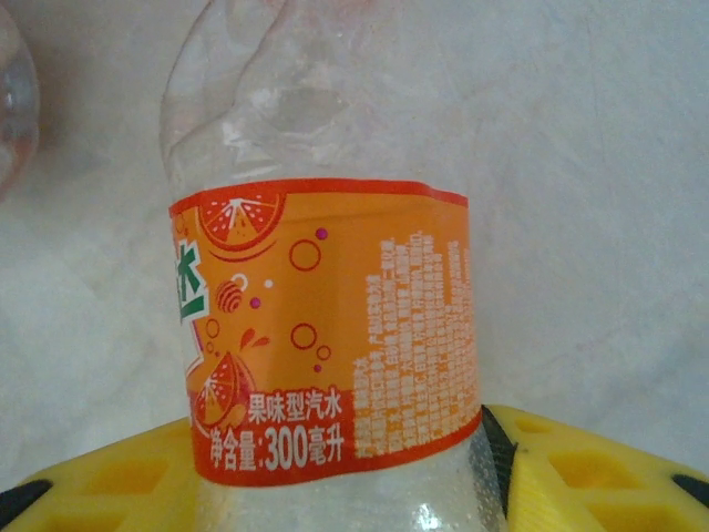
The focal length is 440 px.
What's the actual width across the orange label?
4.4 cm

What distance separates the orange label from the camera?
5.9 cm

